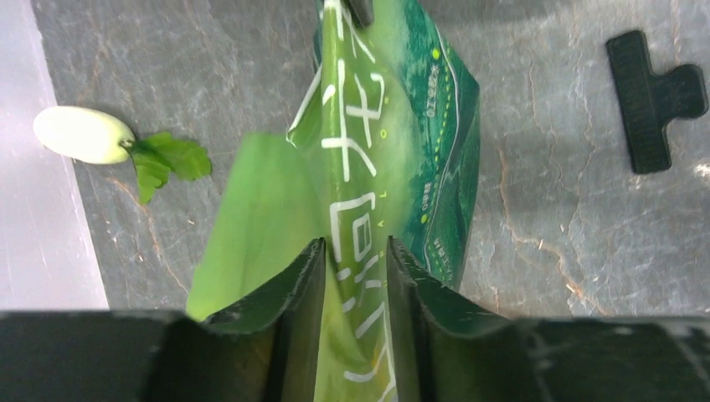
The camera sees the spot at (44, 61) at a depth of 439 millimeters.
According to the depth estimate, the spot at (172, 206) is 427 millimeters from the camera.
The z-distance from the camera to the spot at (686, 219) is 266 millimeters.
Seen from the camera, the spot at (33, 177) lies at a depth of 440 millimeters.
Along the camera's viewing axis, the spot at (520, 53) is 275 millimeters out.
